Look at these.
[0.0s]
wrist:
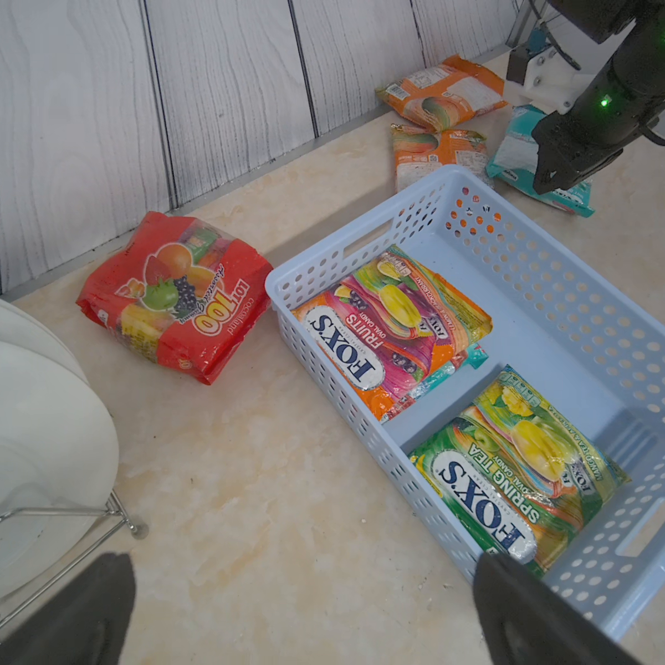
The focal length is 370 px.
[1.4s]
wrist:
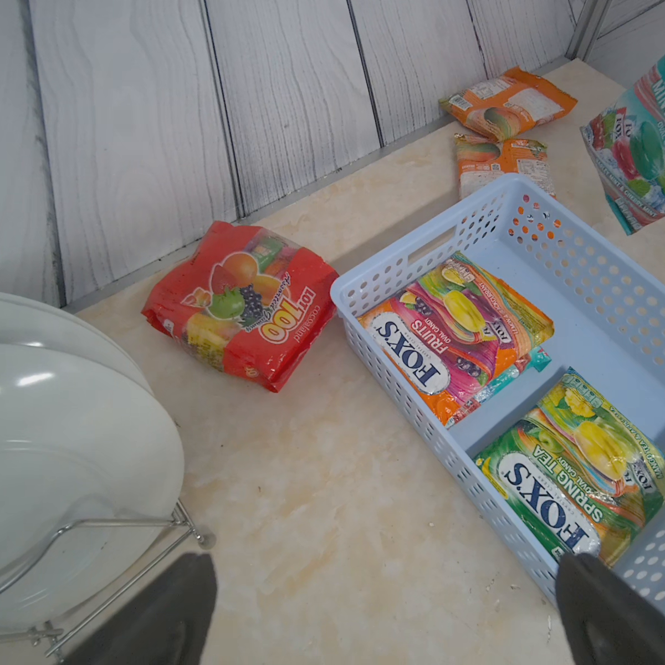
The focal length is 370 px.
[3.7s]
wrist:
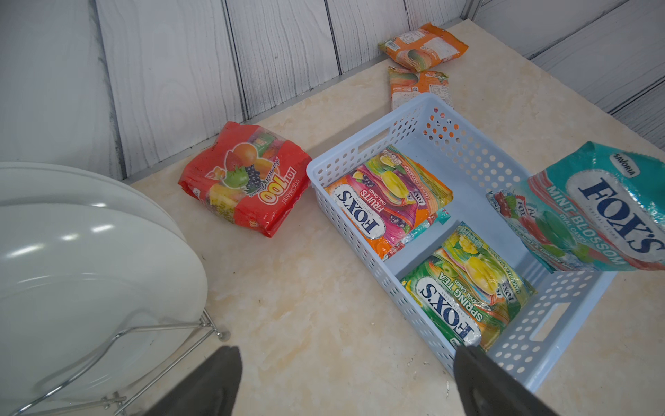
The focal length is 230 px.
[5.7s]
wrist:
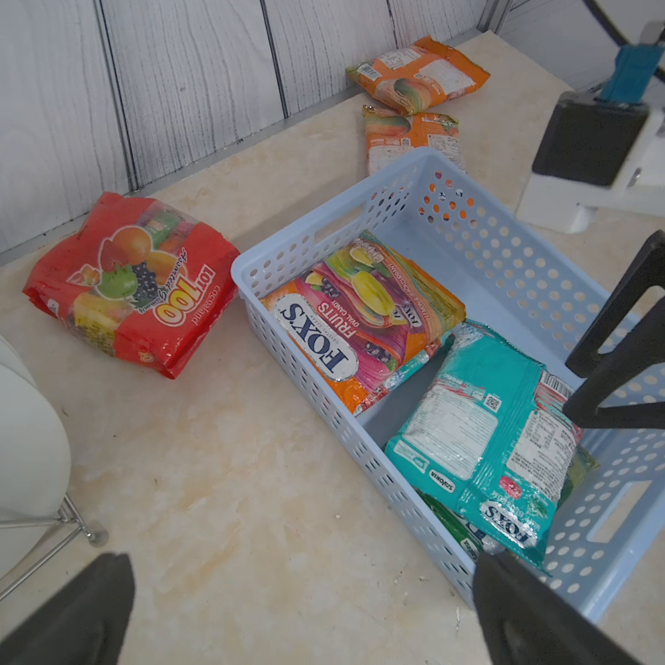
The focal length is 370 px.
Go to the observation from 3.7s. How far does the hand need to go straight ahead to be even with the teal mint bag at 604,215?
119 millimeters
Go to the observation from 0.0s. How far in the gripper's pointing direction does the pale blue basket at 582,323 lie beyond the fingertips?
264 millimeters
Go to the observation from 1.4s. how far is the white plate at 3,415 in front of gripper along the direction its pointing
88 millimeters
